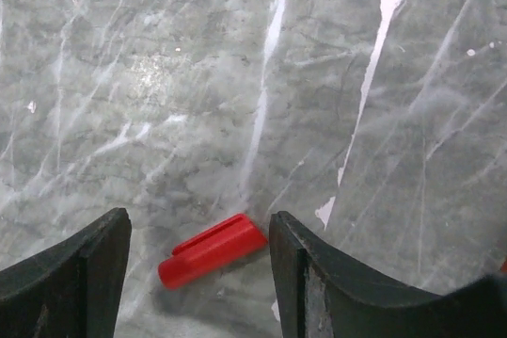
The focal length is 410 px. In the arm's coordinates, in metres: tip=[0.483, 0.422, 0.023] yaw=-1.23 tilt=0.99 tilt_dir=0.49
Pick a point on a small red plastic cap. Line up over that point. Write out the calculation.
Small red plastic cap: at (233, 238)
Spot straight below the gripper: (207, 221)
Error right in the image ≈ 0.013 m
Error up in the image ≈ -0.007 m
Image right, in the arm's axes = (cos(yaw), sin(yaw)) = (cos(-1.23), sin(-1.23)) = (0.334, -0.942)
Image up, in the arm's axes = (-sin(yaw), cos(yaw)) = (0.942, 0.334)
Move = error right · image right + error up · image up = 0.013 · (0.334, -0.942) + (-0.007) · (0.942, 0.334) = (-0.002, -0.015) m
Goal = tip + move = (0.483, 0.422) + (-0.002, -0.015) = (0.481, 0.407) m
Length of the move = √((-0.002)² + (-0.015)²) = 0.015 m
Lined up before the move (within 0.02 m)? 0.015 < 0.02, so yes
